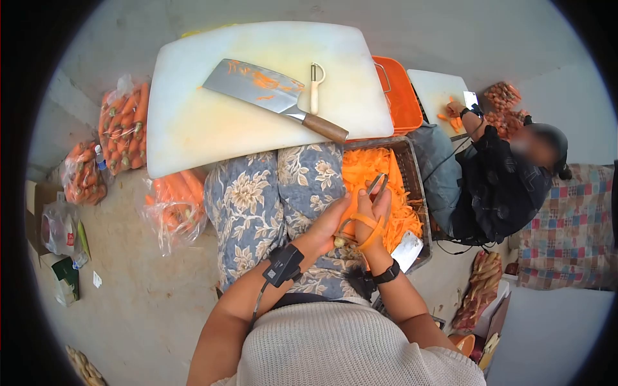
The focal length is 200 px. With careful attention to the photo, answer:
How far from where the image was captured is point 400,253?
0.671 meters

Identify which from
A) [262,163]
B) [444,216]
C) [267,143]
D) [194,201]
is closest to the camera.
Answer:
[267,143]

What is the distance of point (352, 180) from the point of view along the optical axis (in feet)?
1.876

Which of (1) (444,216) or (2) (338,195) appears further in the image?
(1) (444,216)

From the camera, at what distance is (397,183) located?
72.3cm

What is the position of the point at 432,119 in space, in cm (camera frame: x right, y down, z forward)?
(46.1, -37.2, 71.4)

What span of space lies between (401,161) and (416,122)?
17.2 cm

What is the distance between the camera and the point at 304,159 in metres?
0.392

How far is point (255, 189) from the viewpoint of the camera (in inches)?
14.78

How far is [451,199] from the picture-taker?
0.688 m

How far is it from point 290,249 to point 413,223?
0.571m

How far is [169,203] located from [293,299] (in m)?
0.420

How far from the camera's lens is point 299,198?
400 mm

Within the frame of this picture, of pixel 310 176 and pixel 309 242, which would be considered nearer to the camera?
pixel 309 242

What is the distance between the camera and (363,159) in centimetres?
64.9

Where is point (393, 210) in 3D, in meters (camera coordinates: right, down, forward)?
(0.243, 0.022, 0.696)

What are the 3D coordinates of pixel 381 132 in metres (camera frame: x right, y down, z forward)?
(0.125, -0.164, 0.417)

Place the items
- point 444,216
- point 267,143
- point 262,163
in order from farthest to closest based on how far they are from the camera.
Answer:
point 444,216 → point 262,163 → point 267,143

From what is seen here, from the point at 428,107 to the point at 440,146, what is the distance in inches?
8.98

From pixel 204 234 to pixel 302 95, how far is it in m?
0.646

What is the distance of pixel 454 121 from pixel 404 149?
0.395m

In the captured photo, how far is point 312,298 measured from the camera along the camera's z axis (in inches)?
13.43

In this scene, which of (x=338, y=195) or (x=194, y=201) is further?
(x=194, y=201)
